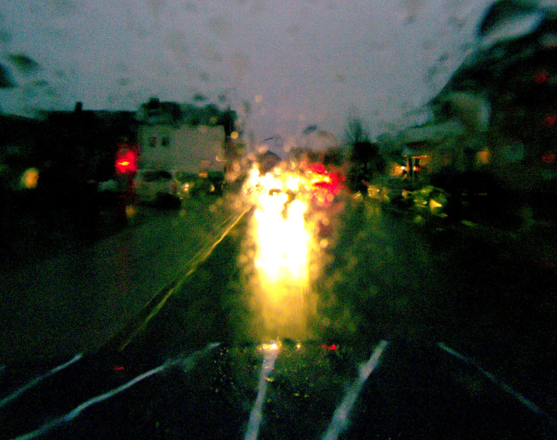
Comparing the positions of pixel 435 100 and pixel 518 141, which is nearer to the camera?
pixel 518 141

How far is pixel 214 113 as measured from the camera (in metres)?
31.5

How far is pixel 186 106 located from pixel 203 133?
17.5 feet

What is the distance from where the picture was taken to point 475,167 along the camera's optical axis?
1866cm

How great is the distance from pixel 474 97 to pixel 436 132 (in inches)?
151

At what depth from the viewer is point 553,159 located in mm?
14809

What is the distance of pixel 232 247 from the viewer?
7801 mm

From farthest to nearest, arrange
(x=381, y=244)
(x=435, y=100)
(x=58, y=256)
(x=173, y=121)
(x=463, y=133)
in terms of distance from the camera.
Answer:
(x=173, y=121), (x=435, y=100), (x=463, y=133), (x=381, y=244), (x=58, y=256)

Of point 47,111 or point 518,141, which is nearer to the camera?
point 518,141

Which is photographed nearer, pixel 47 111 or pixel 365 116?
pixel 365 116

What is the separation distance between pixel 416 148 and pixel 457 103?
5.33 meters

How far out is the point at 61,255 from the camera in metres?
6.58

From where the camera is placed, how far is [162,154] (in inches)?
1168

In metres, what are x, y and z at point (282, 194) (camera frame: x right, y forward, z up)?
(0.26, 21.92, 1.80)

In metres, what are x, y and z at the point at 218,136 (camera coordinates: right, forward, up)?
(-5.66, 29.96, 7.92)

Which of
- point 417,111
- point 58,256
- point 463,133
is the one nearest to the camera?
point 58,256

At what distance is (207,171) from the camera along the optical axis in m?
25.3

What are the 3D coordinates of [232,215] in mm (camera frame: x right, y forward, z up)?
(-1887, 13372, 226)

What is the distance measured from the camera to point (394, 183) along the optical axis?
17.3 m

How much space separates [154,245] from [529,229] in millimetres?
9427

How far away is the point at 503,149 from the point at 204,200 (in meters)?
17.2

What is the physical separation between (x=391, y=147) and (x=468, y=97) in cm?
4834

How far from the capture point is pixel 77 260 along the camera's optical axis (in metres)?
6.45
